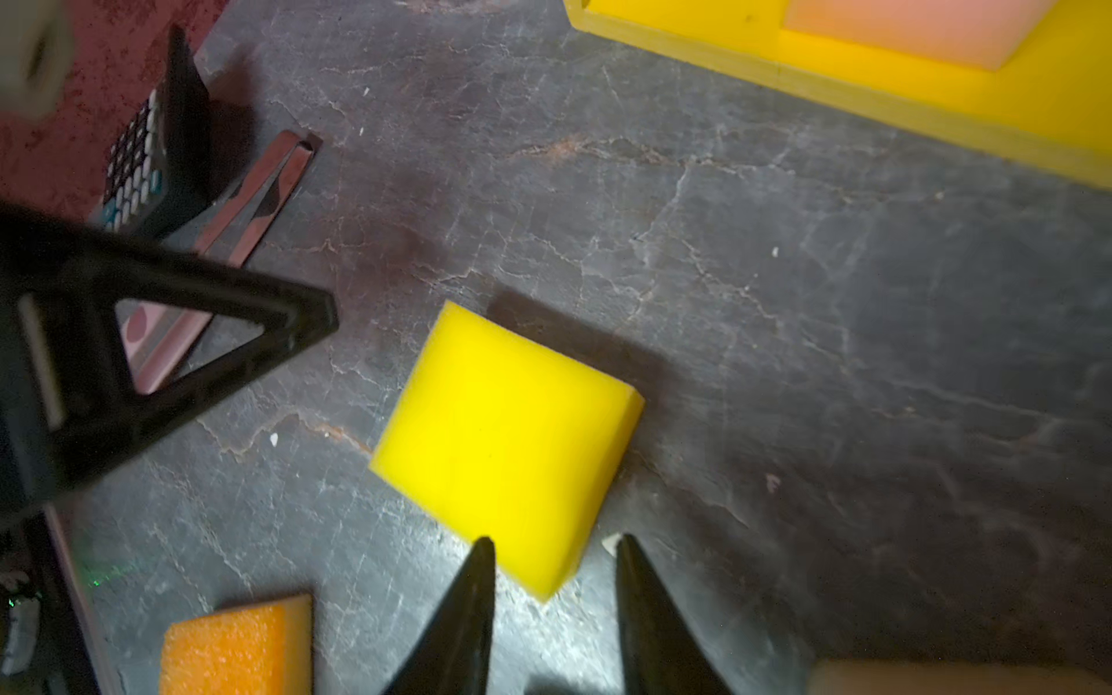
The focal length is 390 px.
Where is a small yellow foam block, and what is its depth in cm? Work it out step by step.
Position in the image: (511, 425)
Opposite edges: (396, 404), (602, 500)
Span in pixels = √((602 - 396)² + (500 - 404)²) = 227 px
Real span ≈ 8.8 cm
Distance from the camera = focal length · real span / span in pixels = 390 · 8.8 / 227 = 15.1 cm
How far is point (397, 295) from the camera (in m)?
0.21
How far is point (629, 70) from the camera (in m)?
0.19
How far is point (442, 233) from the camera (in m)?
0.21
